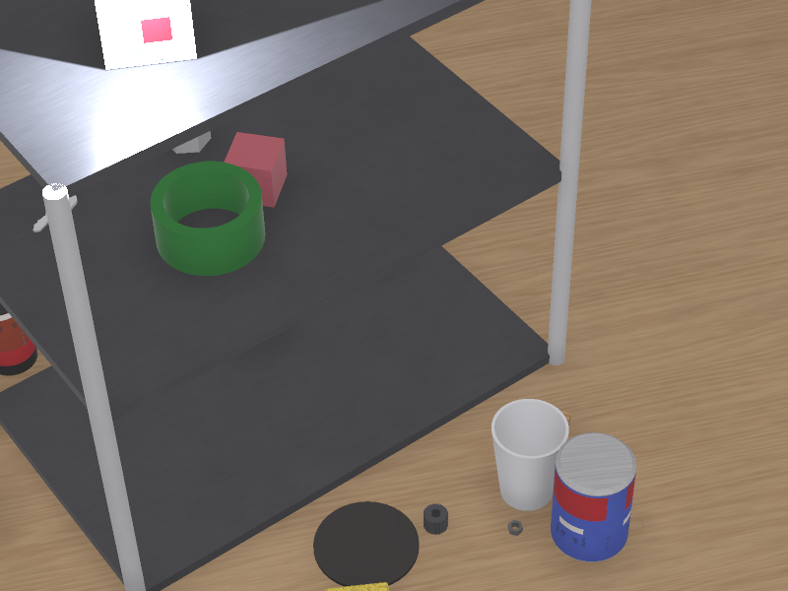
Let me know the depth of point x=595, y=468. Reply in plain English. The distance from the camera to point x=595, y=468 is 5.5 feet.
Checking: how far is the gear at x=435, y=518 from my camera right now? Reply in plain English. The gear at x=435, y=518 sits 5.8 feet from the camera.
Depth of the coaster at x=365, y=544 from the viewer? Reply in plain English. From the lens, the coaster at x=365, y=544 is about 5.8 feet away.
